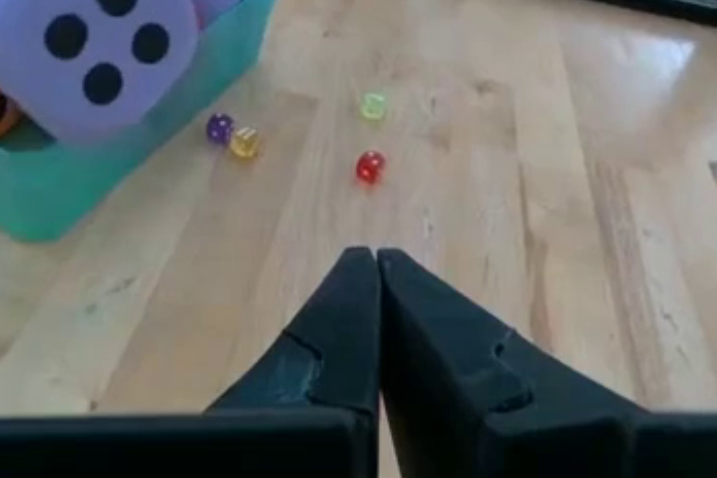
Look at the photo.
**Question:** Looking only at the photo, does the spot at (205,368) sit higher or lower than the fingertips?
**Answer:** In the photo, the spot at (205,368) appears lower than the fingertips.

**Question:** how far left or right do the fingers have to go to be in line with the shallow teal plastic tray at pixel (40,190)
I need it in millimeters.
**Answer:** The lateral shift required before the jaws line up with the shallow teal plastic tray at pixel (40,190) is 138 mm to the left.

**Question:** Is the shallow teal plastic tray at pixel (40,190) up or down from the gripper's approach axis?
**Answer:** For pointing at the shallow teal plastic tray at pixel (40,190), the required vertical shift in gripper coordinates is down.

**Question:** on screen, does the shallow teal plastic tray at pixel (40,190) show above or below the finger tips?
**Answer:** In the picture, the shallow teal plastic tray at pixel (40,190) is above the finger tips.

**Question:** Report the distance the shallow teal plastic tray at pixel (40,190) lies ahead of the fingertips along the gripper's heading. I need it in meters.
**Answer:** The approach depth from the fingertips to the shallow teal plastic tray at pixel (40,190) is about 0.190 m.

